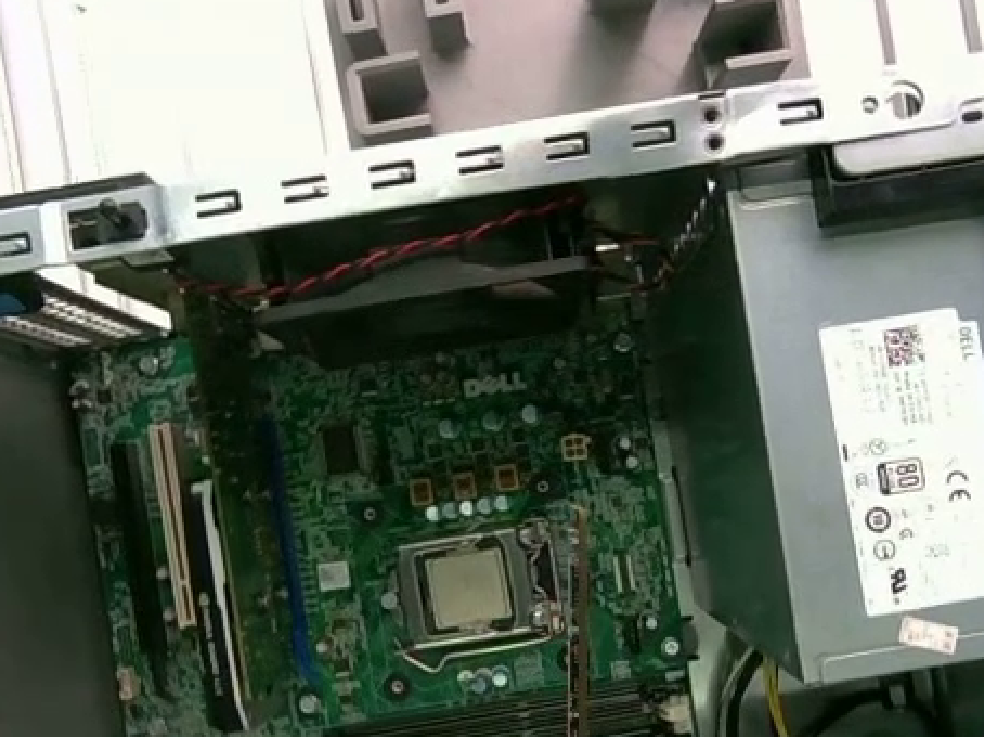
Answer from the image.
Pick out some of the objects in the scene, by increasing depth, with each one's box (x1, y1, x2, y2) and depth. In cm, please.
red cable: [182, 195, 583, 303], 22.1 cm
grey plastic holder: [347, 52, 433, 143], 35.5 cm

